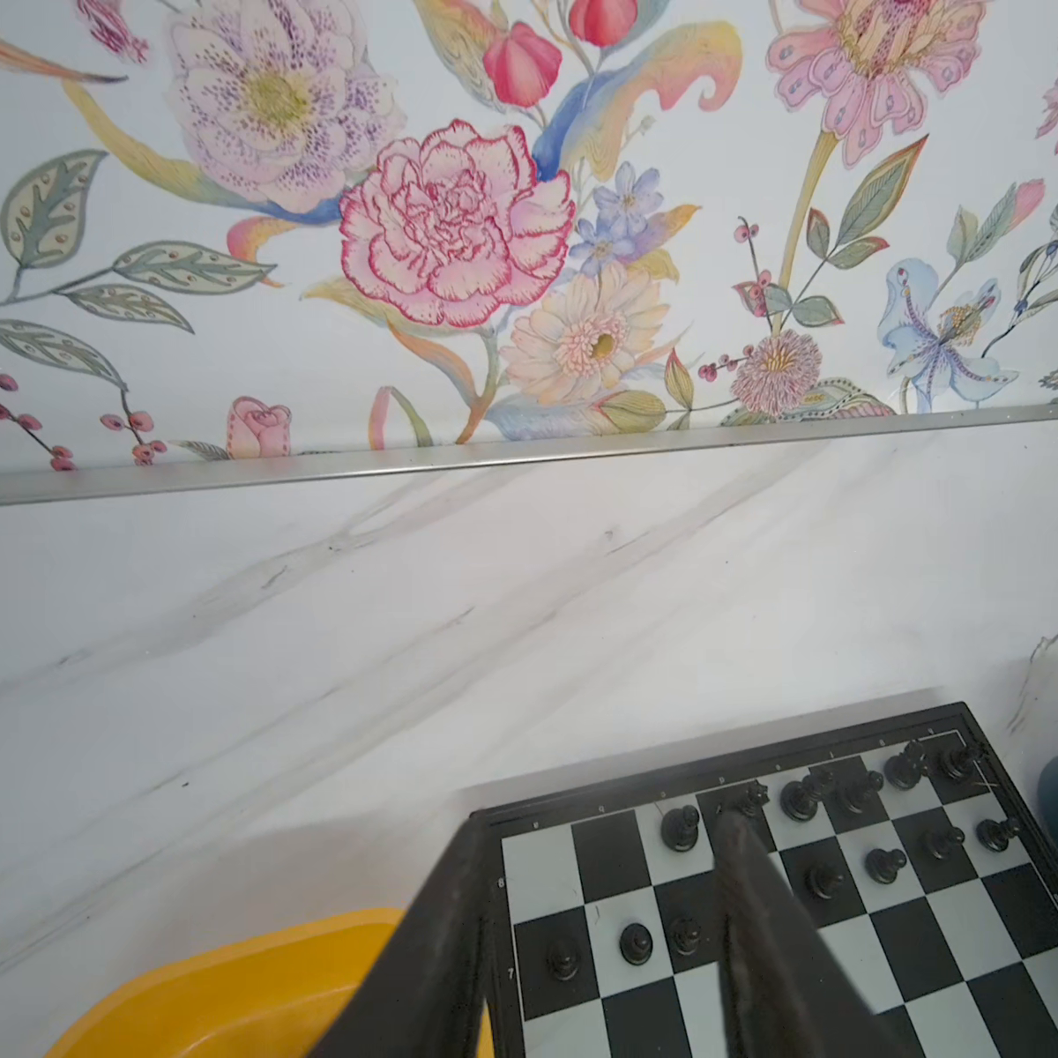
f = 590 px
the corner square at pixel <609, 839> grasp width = 3.5 centimeters
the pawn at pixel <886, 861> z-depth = 31.1 centimeters
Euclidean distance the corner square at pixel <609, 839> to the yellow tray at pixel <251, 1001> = 17.1 centimeters
